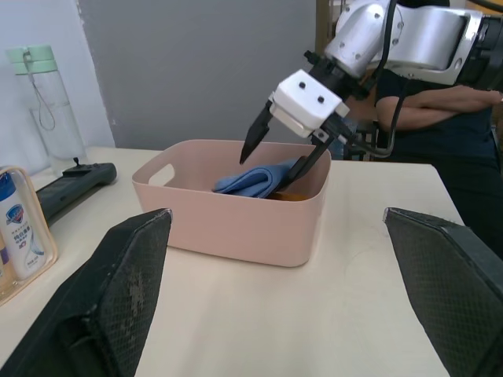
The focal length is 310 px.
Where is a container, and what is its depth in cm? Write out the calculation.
Location: (284, 243)
Edge pixels: (133, 182), (322, 209)
Span in pixels = sqrt((322 - 133)**2 + (209 - 182)**2) = 191 px
Actual span ~ 21.7 cm
Depth = focal length * actual span / span in pixels = 310 * 21.7 / 191 = 35.2 cm
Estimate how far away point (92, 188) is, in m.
0.583
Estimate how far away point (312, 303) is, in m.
0.306
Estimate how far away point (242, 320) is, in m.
0.295
